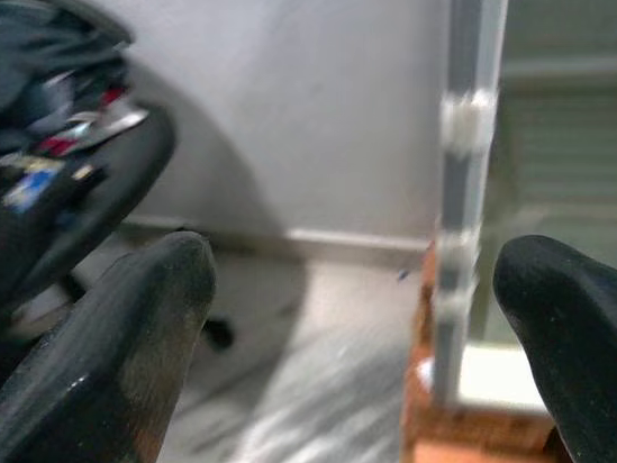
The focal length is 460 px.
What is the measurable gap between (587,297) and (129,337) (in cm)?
6.9

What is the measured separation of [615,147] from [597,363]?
0.55 m

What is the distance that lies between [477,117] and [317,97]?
560mm

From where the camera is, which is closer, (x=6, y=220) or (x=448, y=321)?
(x=448, y=321)

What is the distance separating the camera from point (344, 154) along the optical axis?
2.911ft

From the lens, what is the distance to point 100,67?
29.41 inches

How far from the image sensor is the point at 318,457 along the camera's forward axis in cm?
78.1

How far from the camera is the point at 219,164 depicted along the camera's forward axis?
3.244ft

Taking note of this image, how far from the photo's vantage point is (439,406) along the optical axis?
598 millimetres

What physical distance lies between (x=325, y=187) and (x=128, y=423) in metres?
0.89

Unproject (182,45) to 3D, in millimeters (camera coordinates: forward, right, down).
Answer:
(842, -231, -341)

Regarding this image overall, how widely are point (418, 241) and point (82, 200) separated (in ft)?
2.11

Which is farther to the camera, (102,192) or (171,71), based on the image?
(171,71)

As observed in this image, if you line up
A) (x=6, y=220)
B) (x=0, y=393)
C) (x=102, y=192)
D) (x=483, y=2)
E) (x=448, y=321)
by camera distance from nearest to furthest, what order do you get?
1. (x=0, y=393)
2. (x=483, y=2)
3. (x=448, y=321)
4. (x=6, y=220)
5. (x=102, y=192)

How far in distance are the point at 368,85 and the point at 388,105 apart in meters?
0.05

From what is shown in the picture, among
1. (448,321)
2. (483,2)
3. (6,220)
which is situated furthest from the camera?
(6,220)

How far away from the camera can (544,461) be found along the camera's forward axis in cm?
65.1

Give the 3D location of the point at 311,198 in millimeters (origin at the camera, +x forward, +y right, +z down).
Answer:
(977, 7, -70)

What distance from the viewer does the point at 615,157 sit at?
49.4 centimetres

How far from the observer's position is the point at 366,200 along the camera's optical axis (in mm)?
939

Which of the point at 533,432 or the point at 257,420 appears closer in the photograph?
the point at 533,432

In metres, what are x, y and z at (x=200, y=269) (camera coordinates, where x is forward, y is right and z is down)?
(0.095, -0.022, 0.008)

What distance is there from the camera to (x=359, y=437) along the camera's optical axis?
2.609 feet
